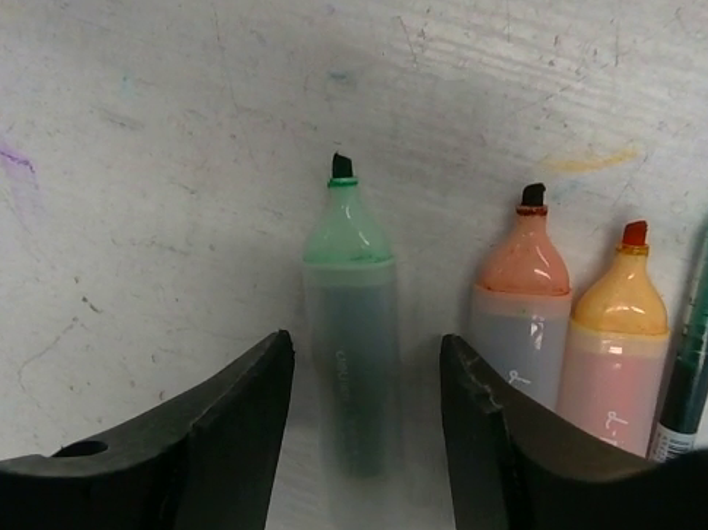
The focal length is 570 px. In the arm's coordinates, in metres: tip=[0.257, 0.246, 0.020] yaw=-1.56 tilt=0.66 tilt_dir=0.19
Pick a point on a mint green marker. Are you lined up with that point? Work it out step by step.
Mint green marker: pixel (351, 288)
Where the gripper would land if lowered straight down: (364, 349)
Gap right in the image ≈ -0.003 m
Gap up in the image ≈ 0.018 m
Image right, in the arm's axes = (cos(yaw), sin(yaw)) = (cos(-1.56), sin(-1.56)) = (0.011, -1.000)
Image up, in the arm's axes = (-sin(yaw), cos(yaw)) = (1.000, 0.011)
Move = gap right × image right + gap up × image up = -0.003 × (0.011, -1.000) + 0.018 × (1.000, 0.011) = (0.018, 0.003) m
Target = tip + move = (0.257, 0.246) + (0.018, 0.003) = (0.275, 0.249) m
Distance to move = √(0.018² + 0.003²) = 0.018 m
Lined up (within 0.02 m)? 0.018 < 0.02, so yes
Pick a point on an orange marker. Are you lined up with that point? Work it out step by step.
Orange marker: pixel (619, 335)
Where the gripper would land if lowered straight down: (364, 349)
Gap right in the image ≈ 0.061 m
Gap up in the image ≈ 0.009 m
Image right, in the arm's axes = (cos(yaw), sin(yaw)) = (cos(-1.56), sin(-1.56)) = (0.011, -1.000)
Image up, in the arm's axes = (-sin(yaw), cos(yaw)) = (1.000, 0.011)
Move = gap right × image right + gap up × image up = 0.061 × (0.011, -1.000) + 0.009 × (1.000, 0.011) = (0.010, -0.061) m
Target = tip + move = (0.257, 0.246) + (0.010, -0.061) = (0.267, 0.185) m
Distance to move = √(0.010² + (-0.061)²) = 0.062 m
Lined up (within 0.02 m)? 0.062 ≥ 0.02, so no
